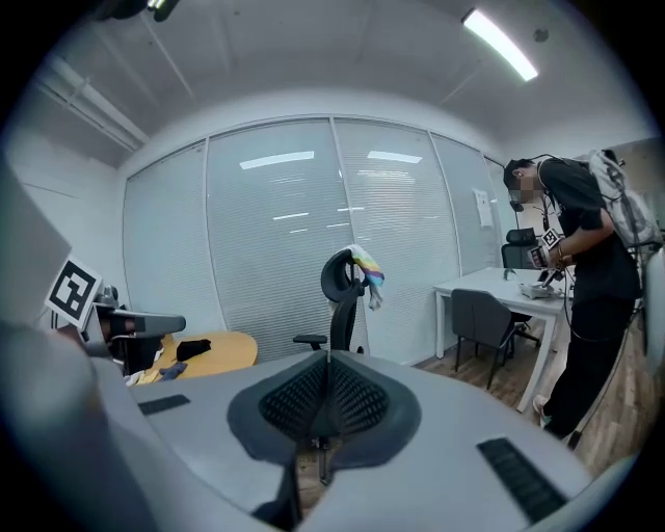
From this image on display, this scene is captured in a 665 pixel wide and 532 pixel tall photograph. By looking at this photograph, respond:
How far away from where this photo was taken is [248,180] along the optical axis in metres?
0.948

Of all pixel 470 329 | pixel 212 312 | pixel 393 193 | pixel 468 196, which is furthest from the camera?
pixel 468 196

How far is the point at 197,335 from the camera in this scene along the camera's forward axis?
35.65 inches

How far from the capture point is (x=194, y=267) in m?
0.901

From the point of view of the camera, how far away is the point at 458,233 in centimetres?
127.2

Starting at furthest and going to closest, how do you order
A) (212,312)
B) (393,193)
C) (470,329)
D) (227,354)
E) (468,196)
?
(468,196) > (393,193) > (212,312) > (470,329) > (227,354)

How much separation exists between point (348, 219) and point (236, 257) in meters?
0.823

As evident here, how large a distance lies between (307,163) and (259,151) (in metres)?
0.381

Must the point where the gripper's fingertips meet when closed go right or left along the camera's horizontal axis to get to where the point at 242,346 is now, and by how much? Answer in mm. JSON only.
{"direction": "left", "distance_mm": 475}

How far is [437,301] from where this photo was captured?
1201mm

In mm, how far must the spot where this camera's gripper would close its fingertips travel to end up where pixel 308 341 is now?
953

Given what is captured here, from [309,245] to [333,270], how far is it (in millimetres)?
598

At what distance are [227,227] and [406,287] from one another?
4.644 ft

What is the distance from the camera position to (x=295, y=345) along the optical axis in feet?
3.489

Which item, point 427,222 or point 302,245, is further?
point 427,222

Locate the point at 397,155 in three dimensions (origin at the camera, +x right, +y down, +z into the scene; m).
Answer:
(0.565, -0.991, 1.132)

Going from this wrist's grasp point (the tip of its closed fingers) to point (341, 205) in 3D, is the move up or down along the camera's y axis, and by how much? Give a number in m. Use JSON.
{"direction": "up", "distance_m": 0.511}

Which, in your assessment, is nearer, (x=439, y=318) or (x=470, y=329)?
(x=470, y=329)

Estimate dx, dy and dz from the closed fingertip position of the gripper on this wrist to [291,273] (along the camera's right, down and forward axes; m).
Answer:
(-0.270, -0.020, 0.932)

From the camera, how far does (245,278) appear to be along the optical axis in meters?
0.982

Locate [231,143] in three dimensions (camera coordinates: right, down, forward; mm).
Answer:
(-784, -970, 895)

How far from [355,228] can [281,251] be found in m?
0.549

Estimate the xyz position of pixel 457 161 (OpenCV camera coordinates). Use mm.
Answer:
(1390, -1194, 1259)

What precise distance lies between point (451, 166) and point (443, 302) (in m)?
1.406

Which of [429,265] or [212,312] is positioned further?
[429,265]

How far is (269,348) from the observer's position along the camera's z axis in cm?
103.0

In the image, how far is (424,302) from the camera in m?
1.232
